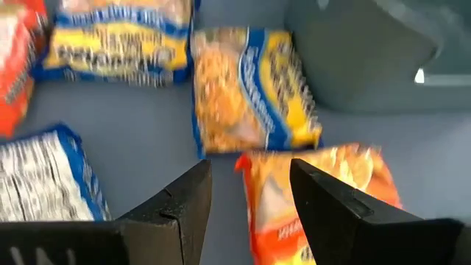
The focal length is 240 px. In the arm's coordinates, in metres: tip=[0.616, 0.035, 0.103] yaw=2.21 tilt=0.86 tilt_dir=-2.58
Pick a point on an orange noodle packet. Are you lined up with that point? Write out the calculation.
Orange noodle packet: at (277, 207)
Going straight down, the gripper lands at: (237, 208)
Offset right in the image ≈ 0.023 m
Offset up in the image ≈ -0.005 m
Image right, in the arm's axes = (cos(yaw), sin(yaw)) = (cos(2.21), sin(2.21)) = (-0.597, 0.803)
Image up, in the arm's axes = (-sin(yaw), cos(yaw)) = (-0.803, -0.597)
Move = offset right × image right + offset up × image up = 0.023 × (-0.597, 0.803) + (-0.005) × (-0.803, -0.597) = (-0.010, 0.021) m
New position = tip + move = (0.616, 0.035) + (-0.010, 0.021) = (0.606, 0.056) m
Length of the move = √((-0.010)² + 0.021²) = 0.023 m
Lined up (within 0.02 m)? 0.023 ≥ 0.02, so no
